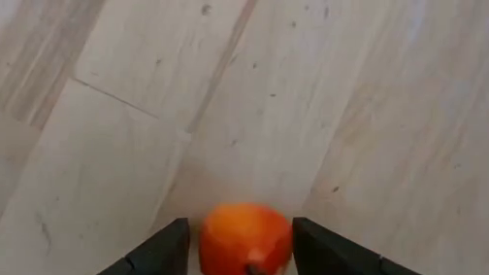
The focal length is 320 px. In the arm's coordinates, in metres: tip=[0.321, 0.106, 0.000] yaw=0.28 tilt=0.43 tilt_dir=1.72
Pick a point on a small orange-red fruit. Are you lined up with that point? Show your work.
Small orange-red fruit: at (244, 247)
Going straight down, the gripper lands at: (239, 231)
Error right in the picture ≈ -0.001 m
Error up in the picture ≈ -0.003 m
Picture right, in the arm's axes = (cos(yaw), sin(yaw)) = (cos(0.28), sin(0.28)) = (0.961, 0.276)
Picture up, in the arm's axes = (-sin(yaw), cos(yaw)) = (-0.276, 0.961)
Move = error right × picture right + error up × picture up = -0.001 × (0.961, 0.276) + (-0.003) × (-0.276, 0.961) = (0.000, -0.003) m
New position = tip + move = (0.321, 0.106) + (0.000, -0.003) = (0.321, 0.103) m
Length of the move = √(0.000² + (-0.003)²) = 0.003 m
Lined up (within 0.02 m)? 0.003 < 0.02, so yes
